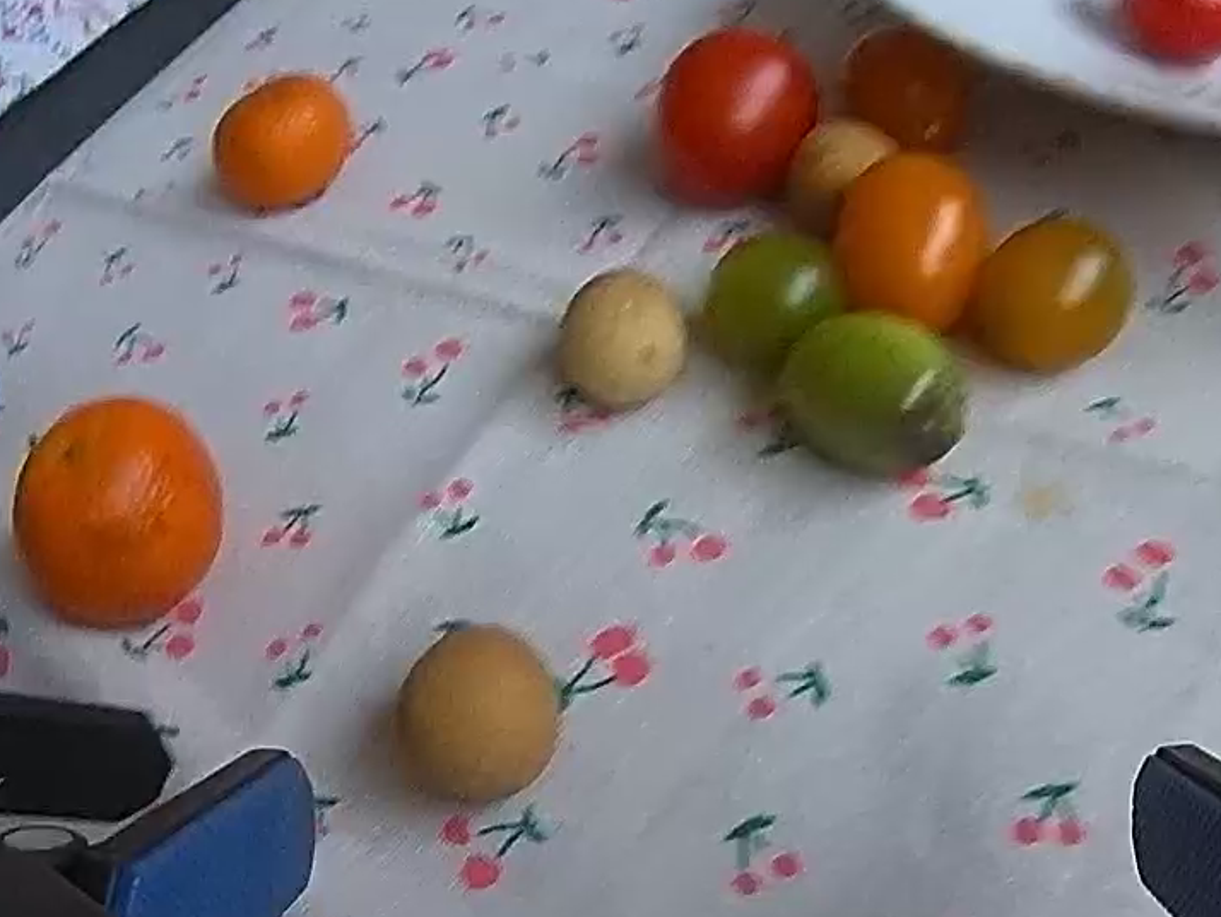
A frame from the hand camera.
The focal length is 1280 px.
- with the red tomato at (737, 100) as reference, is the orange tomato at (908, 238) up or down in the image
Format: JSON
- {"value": "down"}
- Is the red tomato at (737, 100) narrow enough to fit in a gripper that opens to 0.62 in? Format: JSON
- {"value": false}
